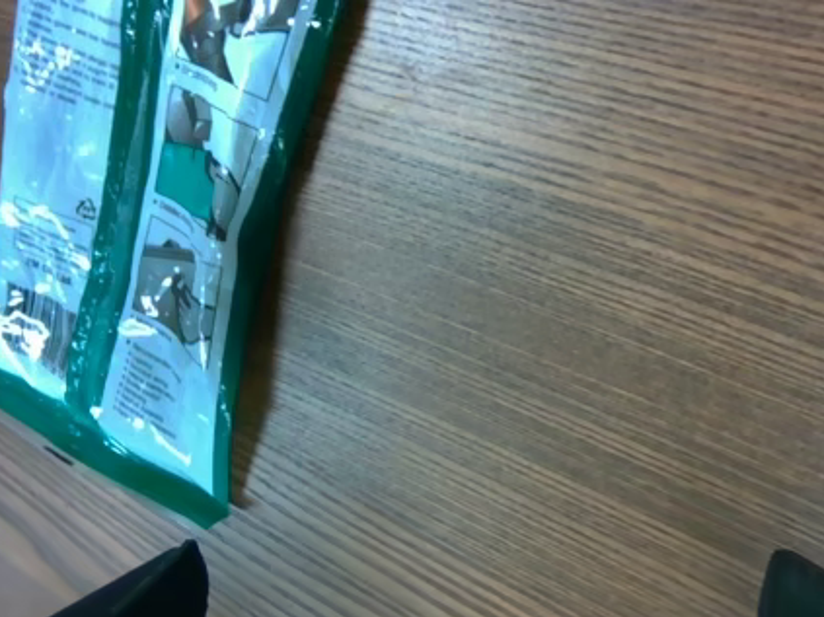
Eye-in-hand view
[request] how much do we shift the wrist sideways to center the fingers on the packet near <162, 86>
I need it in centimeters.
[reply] Left: 11.1 centimeters
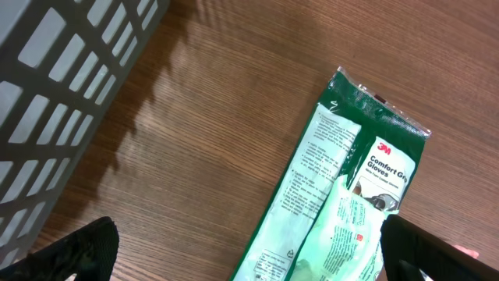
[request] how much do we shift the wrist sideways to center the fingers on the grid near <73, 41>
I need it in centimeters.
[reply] Left: 9.4 centimeters
